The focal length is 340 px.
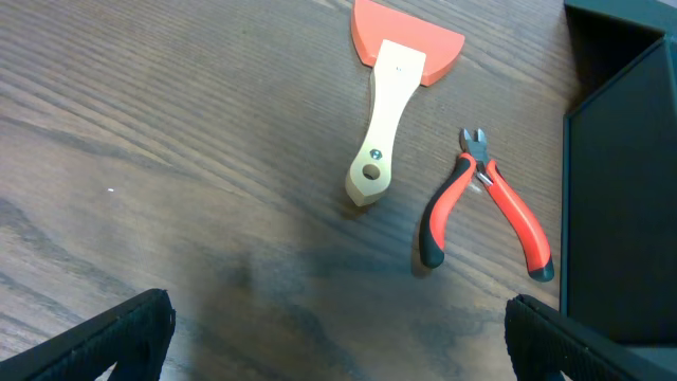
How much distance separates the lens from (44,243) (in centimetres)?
16.6

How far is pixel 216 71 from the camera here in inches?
9.03

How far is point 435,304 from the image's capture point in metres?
0.189

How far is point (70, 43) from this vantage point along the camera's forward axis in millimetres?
218

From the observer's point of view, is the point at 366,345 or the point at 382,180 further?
the point at 382,180

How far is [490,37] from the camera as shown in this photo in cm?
30.0

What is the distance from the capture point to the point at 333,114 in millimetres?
232

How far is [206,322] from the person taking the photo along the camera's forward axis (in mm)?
165

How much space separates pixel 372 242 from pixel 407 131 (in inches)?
3.36

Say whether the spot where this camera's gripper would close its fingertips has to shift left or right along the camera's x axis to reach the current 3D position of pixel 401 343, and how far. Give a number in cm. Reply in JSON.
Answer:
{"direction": "right", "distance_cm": 3.2}

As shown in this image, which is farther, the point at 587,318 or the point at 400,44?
the point at 400,44

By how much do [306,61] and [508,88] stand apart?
16.3cm

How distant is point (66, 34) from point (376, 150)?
0.702ft

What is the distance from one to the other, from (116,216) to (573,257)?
25.7 centimetres

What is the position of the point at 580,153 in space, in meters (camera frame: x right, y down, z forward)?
(0.162, -0.026, 0.231)

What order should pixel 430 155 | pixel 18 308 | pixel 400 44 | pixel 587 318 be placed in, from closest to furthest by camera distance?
1. pixel 18 308
2. pixel 587 318
3. pixel 430 155
4. pixel 400 44

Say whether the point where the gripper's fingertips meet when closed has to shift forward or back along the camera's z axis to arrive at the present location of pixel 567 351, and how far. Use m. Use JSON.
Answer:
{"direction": "back", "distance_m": 0.025}

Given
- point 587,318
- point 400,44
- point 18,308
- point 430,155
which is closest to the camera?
point 18,308

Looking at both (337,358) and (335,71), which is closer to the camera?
(337,358)

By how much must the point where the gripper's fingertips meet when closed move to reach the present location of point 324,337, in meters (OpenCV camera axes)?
(-0.008, 0.039, 0.076)

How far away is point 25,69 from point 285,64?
0.155 m

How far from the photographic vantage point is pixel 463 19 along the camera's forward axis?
30.5 centimetres

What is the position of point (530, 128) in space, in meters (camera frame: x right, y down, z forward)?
(0.144, -0.048, 0.260)

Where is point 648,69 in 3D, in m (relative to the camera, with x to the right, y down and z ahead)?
(0.180, -0.072, 0.199)

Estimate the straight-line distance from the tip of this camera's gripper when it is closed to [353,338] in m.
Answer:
0.088

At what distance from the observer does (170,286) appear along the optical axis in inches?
6.62

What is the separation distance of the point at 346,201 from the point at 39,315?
0.157m
